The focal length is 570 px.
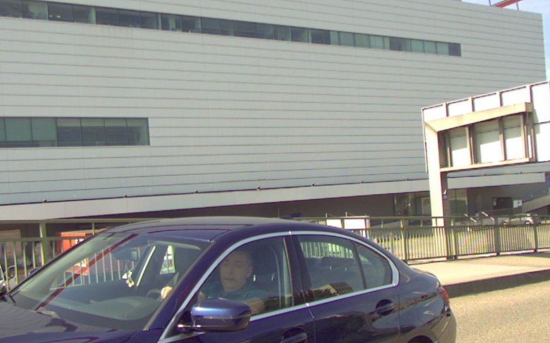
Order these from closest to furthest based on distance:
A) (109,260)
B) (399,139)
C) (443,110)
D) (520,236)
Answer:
(109,260) < (443,110) < (520,236) < (399,139)

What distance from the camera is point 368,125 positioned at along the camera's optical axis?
6635cm

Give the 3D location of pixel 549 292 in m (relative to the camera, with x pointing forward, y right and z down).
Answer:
(11.35, 4.95, 2.18)

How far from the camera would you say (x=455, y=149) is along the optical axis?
18.0 m

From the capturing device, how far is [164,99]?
169 feet

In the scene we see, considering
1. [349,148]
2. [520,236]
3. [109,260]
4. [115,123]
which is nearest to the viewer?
[109,260]

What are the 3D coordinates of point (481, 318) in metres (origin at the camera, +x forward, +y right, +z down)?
(8.48, 2.84, 2.00)

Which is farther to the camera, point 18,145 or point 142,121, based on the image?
point 142,121

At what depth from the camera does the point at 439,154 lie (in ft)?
58.2

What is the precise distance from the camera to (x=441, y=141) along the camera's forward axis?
58.2 ft

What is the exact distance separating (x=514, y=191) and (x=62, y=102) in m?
61.3

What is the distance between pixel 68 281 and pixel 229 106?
52.5 meters

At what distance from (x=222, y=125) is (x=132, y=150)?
31.6ft

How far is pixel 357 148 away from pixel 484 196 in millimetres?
22460

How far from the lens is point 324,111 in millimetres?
62656

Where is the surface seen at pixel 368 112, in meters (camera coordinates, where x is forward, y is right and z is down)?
(66.53, 9.98, -6.25)

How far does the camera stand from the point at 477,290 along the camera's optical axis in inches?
440

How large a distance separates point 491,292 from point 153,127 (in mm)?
42645

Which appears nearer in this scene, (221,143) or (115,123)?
(115,123)

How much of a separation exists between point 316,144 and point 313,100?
443 cm

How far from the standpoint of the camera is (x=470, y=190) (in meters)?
76.5

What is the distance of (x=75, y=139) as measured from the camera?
170 ft

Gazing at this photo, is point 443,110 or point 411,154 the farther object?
point 411,154
